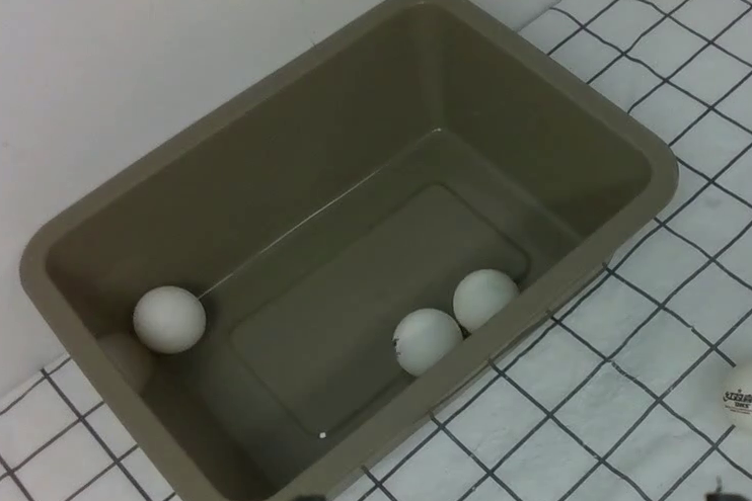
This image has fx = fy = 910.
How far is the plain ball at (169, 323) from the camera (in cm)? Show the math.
Real size ≈ 4.0 cm
Endpoints: (169, 286), (169, 353)
Size in pixels = 353 - 286 = 67 px
Distance = focal length × real size / size in pixels = 910 × 4.0 / 67 = 54.3 cm
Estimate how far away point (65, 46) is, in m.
0.451
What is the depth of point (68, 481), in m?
0.524
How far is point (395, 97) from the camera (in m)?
0.598
